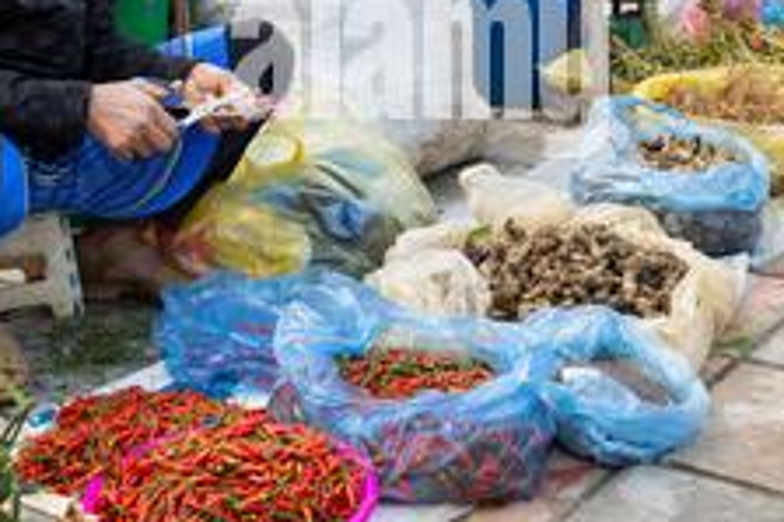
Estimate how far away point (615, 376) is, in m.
2.641
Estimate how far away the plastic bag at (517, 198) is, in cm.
354.7
